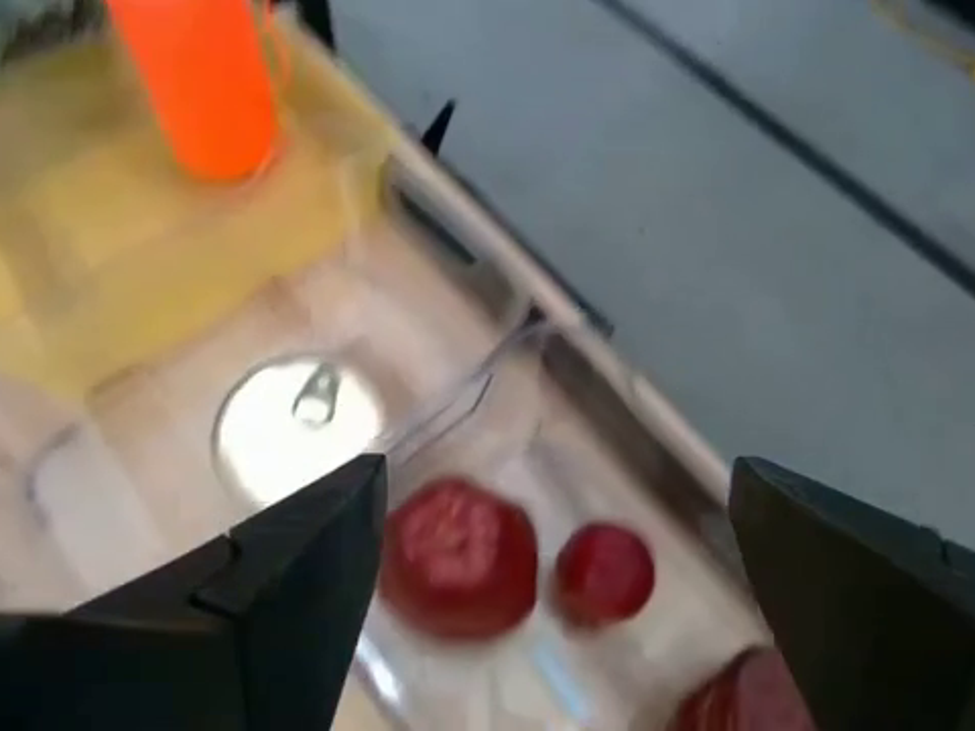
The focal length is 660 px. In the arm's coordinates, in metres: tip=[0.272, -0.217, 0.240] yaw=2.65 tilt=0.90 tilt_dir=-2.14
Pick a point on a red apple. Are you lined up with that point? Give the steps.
Red apple: pixel (460, 559)
Spot straight below the gripper: (477, 649)
Gap right in the image ~ -0.011 m
Gap up in the image ~ 0.028 m
Image right, in the arm's axes = (cos(yaw), sin(yaw)) = (cos(2.65), sin(2.65)) = (-0.882, 0.472)
Image up, in the arm's axes = (-sin(yaw), cos(yaw)) = (-0.472, -0.882)
Move = gap right * image right + gap up * image up = -0.011 * (-0.882, 0.472) + 0.028 * (-0.472, -0.882) = (-0.004, -0.030) m
Target = tip + move = (0.272, -0.217) + (-0.004, -0.030) = (0.268, -0.247) m
Distance to move = sqrt((-0.004)**2 + (-0.030)**2) = 0.030 m
Lined up (within 0.02 m)? 0.030 >= 0.02, so no
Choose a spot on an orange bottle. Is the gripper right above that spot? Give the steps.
Orange bottle: pixel (193, 43)
Spot straight below the gripper: (477, 649)
Gap right in the image ~ -0.169 m
Gap up in the image ~ 0.301 m
Image right, in the arm's axes = (cos(yaw), sin(yaw)) = (cos(2.65), sin(2.65)) = (-0.882, 0.472)
Image up, in the arm's axes = (-sin(yaw), cos(yaw)) = (-0.472, -0.882)
Move = gap right * image right + gap up * image up = -0.169 * (-0.882, 0.472) + 0.301 * (-0.472, -0.882) = (0.007, -0.345) m
Target = tip + move = (0.272, -0.217) + (0.007, -0.345) = (0.279, -0.562) m
Distance to move = sqrt(0.007**2 + (-0.345)**2) = 0.345 m
Lined up (within 0.02 m)? 0.345 >= 0.02, so no
